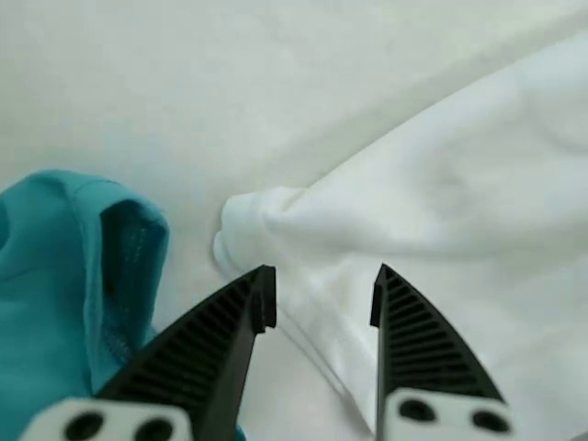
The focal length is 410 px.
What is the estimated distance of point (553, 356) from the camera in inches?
6.79

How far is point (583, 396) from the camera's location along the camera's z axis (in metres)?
0.18

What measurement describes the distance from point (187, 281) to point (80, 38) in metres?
0.09

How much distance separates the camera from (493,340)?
0.17 m

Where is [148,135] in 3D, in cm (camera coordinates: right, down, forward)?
(-4.6, -2.6, 13.1)

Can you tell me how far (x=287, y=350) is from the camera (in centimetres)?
17.1

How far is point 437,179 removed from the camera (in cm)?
13.8

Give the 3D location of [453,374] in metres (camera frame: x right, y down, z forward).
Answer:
(0.032, 0.031, 0.084)

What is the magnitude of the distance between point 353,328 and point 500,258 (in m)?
0.06

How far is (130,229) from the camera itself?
0.431ft

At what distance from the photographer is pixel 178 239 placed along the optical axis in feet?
0.48

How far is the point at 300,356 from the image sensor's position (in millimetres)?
173

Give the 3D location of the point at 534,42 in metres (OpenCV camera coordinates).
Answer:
(0.070, -0.051, 0.121)

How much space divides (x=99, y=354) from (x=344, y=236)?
0.09m

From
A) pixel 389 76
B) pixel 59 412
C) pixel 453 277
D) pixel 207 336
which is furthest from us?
pixel 453 277

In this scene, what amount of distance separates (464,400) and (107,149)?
0.12m

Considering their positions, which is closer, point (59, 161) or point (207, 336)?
point (207, 336)

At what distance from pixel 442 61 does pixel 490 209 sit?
0.05 m

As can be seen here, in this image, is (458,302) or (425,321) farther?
(458,302)

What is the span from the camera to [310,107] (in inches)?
5.03

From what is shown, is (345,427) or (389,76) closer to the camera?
(389,76)

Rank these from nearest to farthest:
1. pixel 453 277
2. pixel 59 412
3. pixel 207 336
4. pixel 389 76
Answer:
1. pixel 59 412
2. pixel 207 336
3. pixel 389 76
4. pixel 453 277

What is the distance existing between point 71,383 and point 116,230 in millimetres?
53
